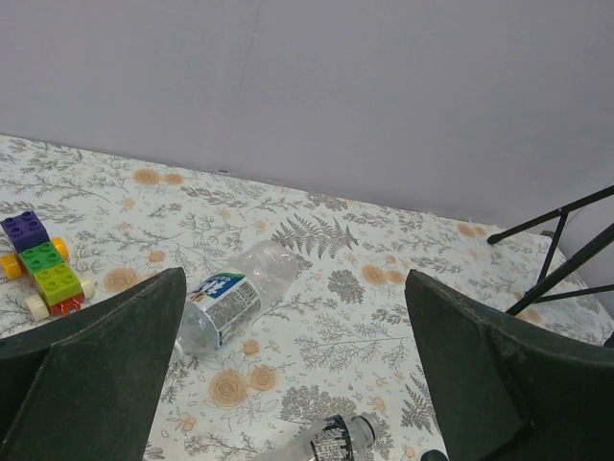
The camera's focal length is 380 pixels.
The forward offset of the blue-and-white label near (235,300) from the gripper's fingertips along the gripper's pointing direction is 12.2 cm.
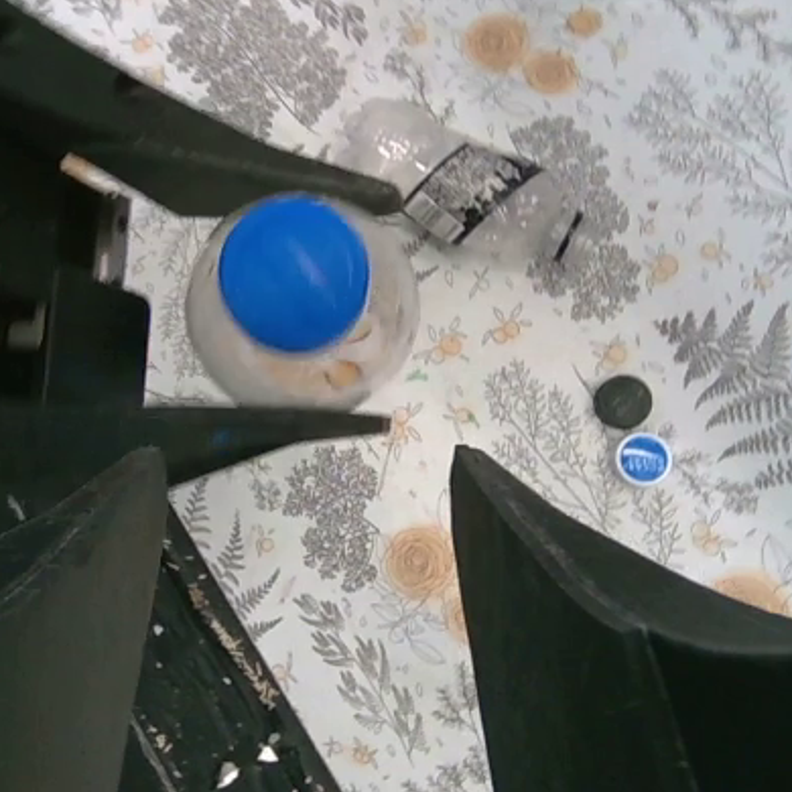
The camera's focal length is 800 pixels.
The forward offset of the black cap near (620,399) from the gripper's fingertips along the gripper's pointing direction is 18.7 cm.
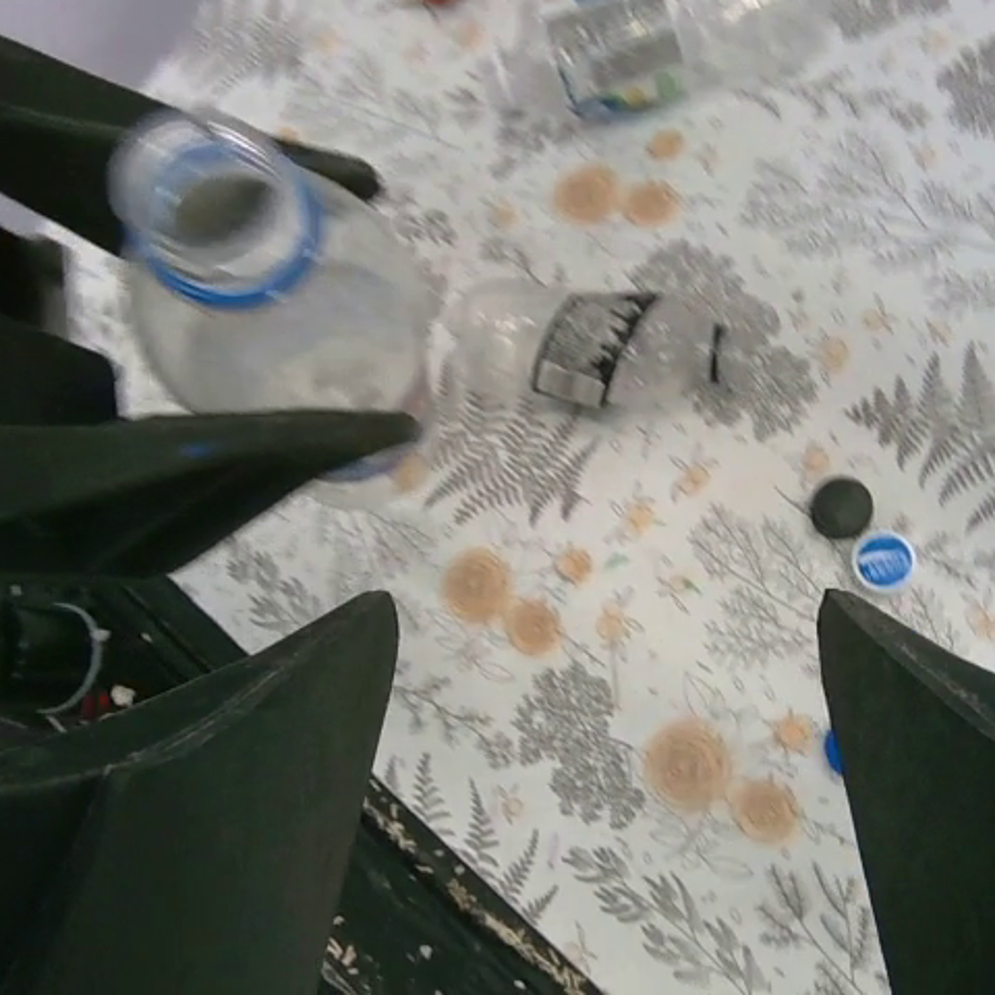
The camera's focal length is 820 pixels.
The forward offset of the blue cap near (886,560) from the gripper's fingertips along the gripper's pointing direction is 14.2 cm.
